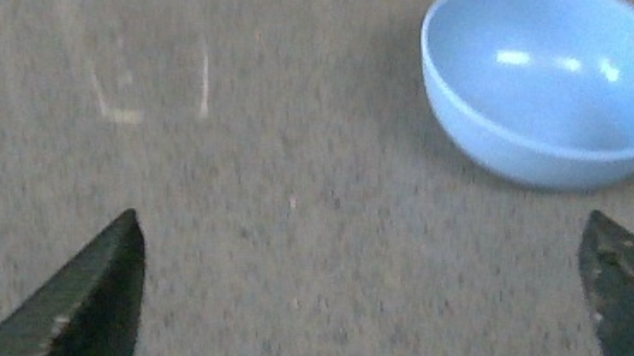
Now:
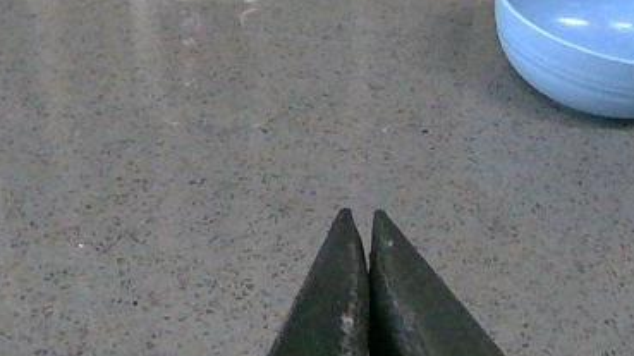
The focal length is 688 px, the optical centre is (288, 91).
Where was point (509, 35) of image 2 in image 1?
[433, 97]
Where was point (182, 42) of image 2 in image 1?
[86, 80]
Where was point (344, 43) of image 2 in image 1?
[263, 79]
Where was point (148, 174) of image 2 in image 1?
[27, 273]
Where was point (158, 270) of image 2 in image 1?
out of view
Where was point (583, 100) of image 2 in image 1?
[508, 174]
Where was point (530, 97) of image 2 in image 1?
[458, 150]
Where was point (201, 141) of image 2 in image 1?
[90, 225]
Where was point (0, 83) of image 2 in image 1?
out of view
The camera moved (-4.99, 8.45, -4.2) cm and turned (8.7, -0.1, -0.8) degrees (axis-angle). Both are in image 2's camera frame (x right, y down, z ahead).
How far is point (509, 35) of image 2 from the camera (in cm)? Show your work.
Match in image 1: (433, 97)
Lens distortion: small
Corrected for the turn = (433, 97) rotated by (-8.7, 0.1, 0.8) degrees = (435, 205)
Shift in y = 205 − 35 = 170 px
Pixels from centre = 205 − 91 = 114 px
Depth = (focal length × move down − pixels from centre × move ahead) / shift = (688 × 8.45 − 114 × (-4.2)) / 170 = (5813.6 − (-478.8)) / 170 = 6292.4 / 170 = 37.0 cm
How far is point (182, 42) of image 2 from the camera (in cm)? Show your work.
Match in image 1: (86, 80)
Lens distortion: small
Corrected for the turn = (86, 80) rotated by (-8.7, 0.1, 0.8) degrees = (85, 182)
Shift in y = 182 − 42 = 140 px
Pixels from centre = 182 − 91 = 91 px
Depth = (focal length × move down − pixels from centre × move ahead) / shift = (688 × 8.45 − 91 × (-4.2)) / 140 = (5813.6 − (-382.2)) / 140 = 6195.8 / 140 = 44.3 cm
